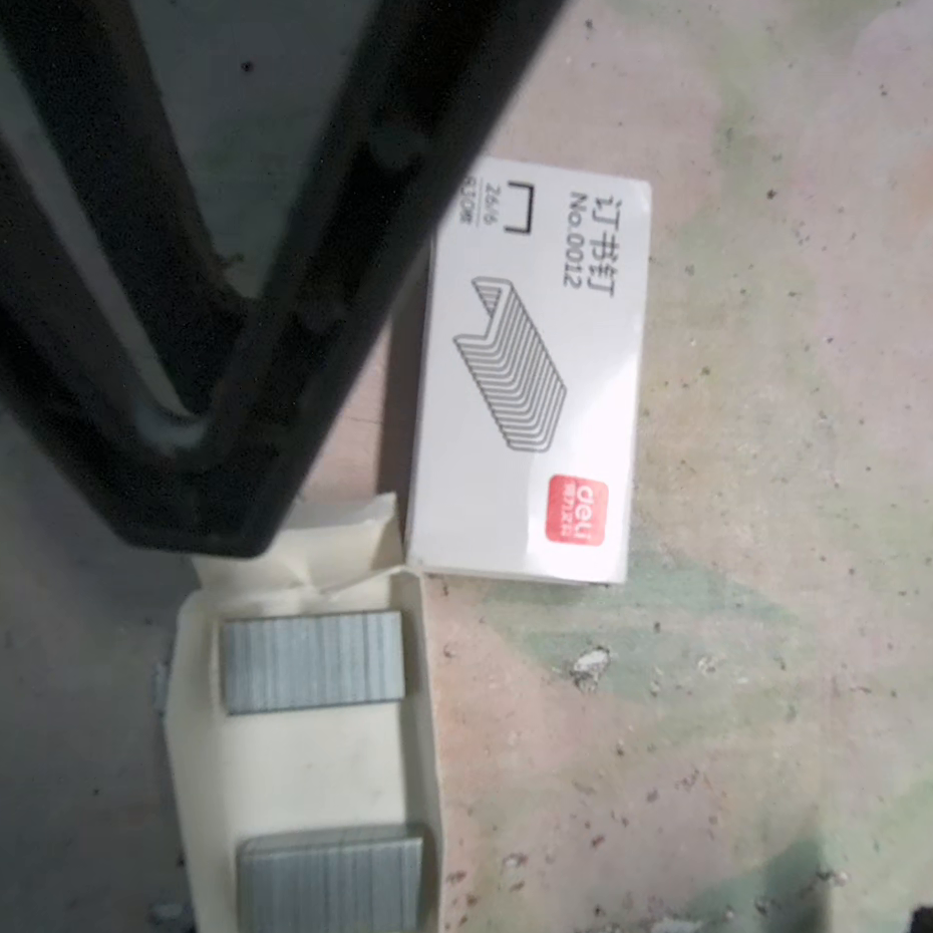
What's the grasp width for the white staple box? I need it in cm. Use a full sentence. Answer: The physical width of the white staple box comes out to 3.0 centimeters.
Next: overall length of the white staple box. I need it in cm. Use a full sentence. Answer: Taking its longest dimension, the white staple box measures about 5.5 centimeters.
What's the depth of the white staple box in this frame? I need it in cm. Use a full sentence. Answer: In camera coordinates, the white staple box has a depth of 9.4 centimeters.
